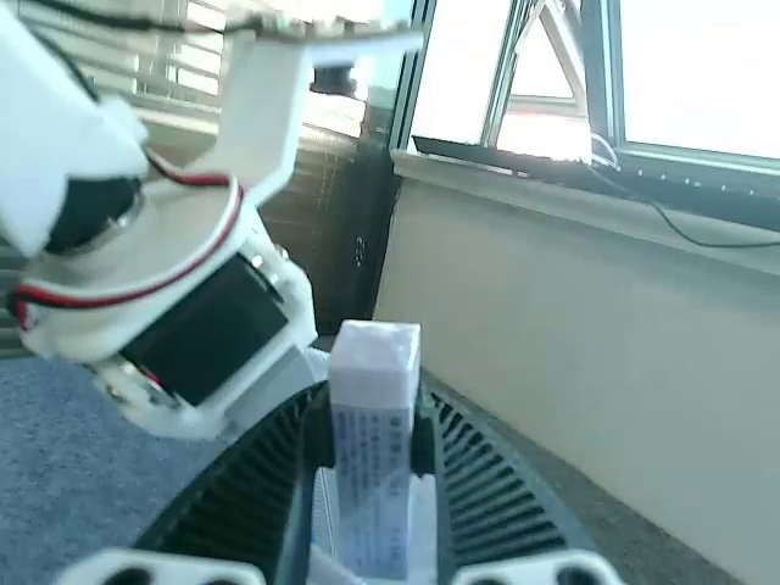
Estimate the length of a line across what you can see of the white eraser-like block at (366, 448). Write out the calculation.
Real size: about 1.6 cm
Endpoints: (335, 447), (409, 451)
Size in the image = sqrt((409 - 335)^2 + (451 - 447)^2) = 74 px
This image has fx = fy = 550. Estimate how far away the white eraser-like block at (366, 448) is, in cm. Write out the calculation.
Depth = focal length * real size / size in the image = 550 * 1.6 / 74 = 11.9 cm
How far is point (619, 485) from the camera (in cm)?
51.0
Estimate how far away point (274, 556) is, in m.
0.079
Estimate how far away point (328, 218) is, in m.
0.725
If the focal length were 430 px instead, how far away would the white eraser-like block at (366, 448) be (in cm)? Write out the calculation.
Depth = focal length * real size / size in the image = 430 * 1.6 / 74 = 9.3 cm
